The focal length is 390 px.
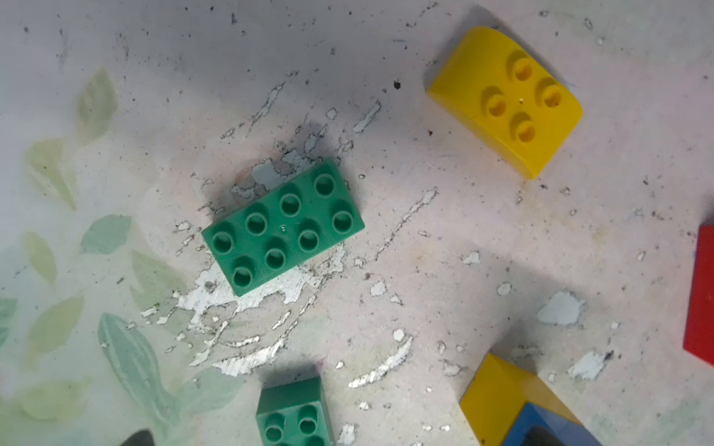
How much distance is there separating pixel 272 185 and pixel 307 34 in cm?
6.5

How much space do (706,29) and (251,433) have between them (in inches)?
11.32

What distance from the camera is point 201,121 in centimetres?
17.2

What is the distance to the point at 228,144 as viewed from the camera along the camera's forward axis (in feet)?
0.57

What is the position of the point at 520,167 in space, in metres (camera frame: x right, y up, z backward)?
(0.073, 0.023, -0.179)

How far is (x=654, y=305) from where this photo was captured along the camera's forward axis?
21.2 centimetres

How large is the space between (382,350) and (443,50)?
14.0cm

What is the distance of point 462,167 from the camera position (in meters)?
0.19

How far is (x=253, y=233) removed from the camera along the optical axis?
0.16 metres

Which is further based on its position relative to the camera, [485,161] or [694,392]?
[694,392]

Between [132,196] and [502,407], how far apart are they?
0.631 ft

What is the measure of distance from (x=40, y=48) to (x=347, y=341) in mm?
188

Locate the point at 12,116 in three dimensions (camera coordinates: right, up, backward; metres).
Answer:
(-0.153, 0.044, -0.163)

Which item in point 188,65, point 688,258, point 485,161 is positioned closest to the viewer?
point 188,65

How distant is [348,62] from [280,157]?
51 mm

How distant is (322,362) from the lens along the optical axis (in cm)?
20.1

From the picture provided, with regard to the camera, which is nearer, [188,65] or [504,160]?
[188,65]

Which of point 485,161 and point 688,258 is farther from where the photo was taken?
point 688,258

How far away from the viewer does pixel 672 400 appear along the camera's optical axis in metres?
0.22

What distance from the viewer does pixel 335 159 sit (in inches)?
7.15

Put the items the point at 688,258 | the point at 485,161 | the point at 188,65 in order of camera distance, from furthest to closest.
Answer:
the point at 688,258
the point at 485,161
the point at 188,65

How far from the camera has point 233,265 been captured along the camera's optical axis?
16.6 centimetres

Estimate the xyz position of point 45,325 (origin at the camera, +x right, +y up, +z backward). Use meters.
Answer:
(-0.152, -0.047, -0.183)
